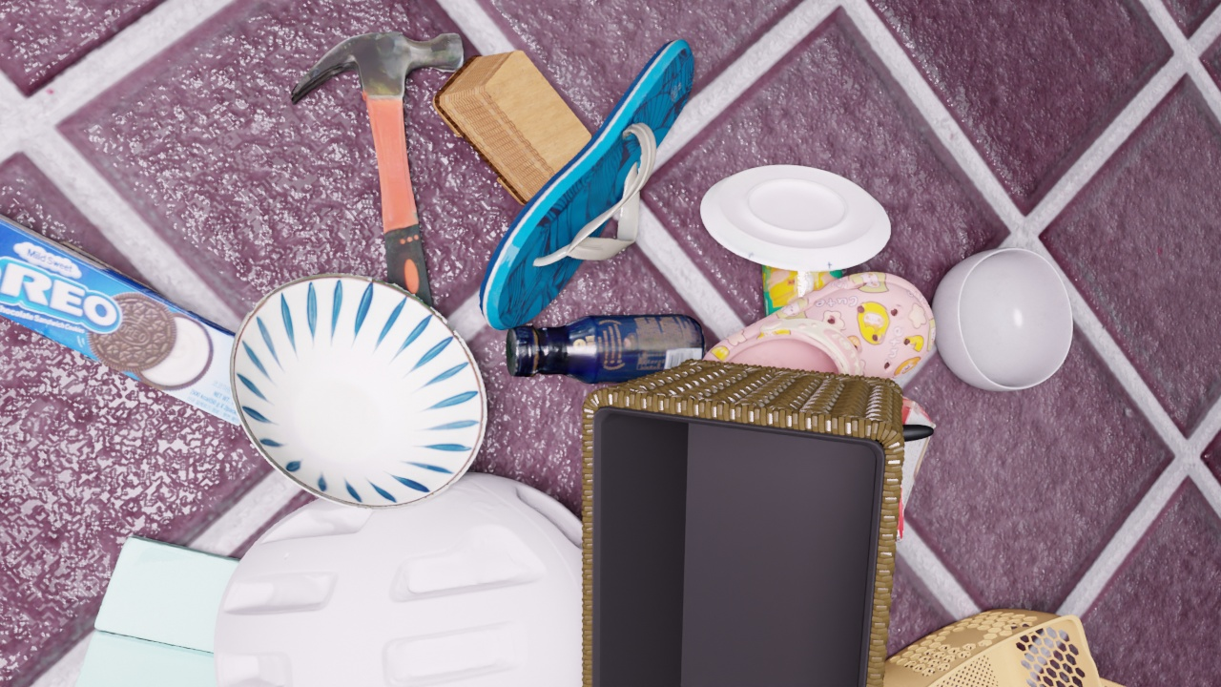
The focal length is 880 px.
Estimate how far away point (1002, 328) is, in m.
0.792
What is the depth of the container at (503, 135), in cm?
67.7
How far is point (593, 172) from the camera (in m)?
0.658
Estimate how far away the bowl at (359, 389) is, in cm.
61.0
